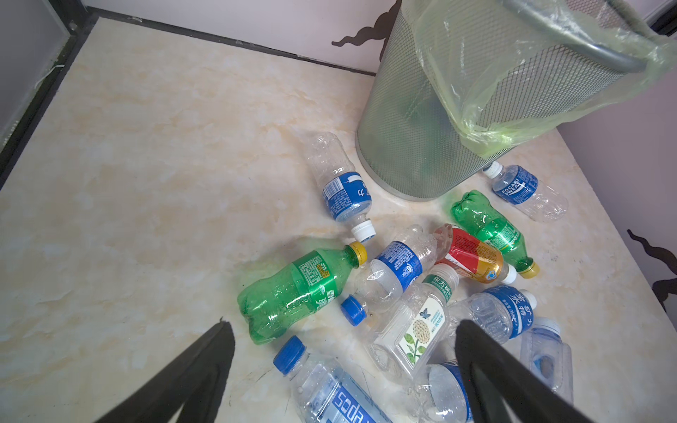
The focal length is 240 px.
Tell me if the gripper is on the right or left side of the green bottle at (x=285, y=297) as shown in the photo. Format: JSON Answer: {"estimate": "right"}
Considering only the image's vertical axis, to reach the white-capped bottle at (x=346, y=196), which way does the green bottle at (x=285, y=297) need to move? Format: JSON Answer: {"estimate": "up"}
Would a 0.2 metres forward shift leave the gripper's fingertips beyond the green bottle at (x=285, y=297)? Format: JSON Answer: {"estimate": true}
